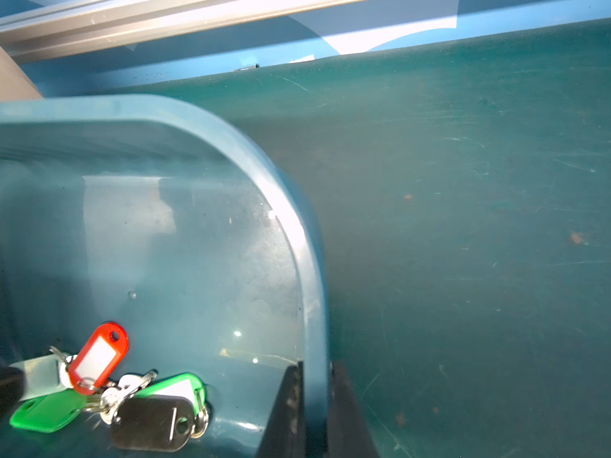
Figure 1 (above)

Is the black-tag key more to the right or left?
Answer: left
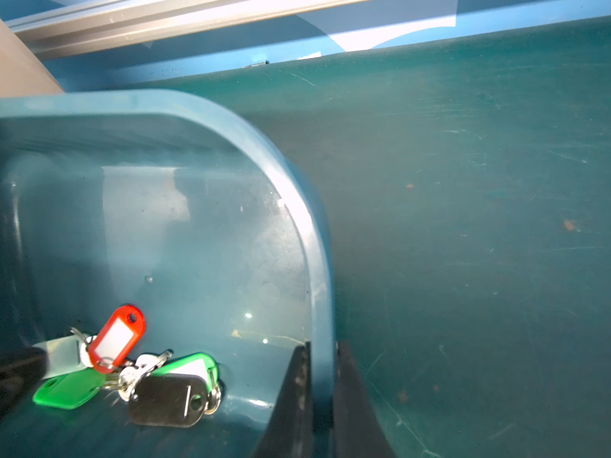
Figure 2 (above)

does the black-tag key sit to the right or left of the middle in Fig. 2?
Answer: left
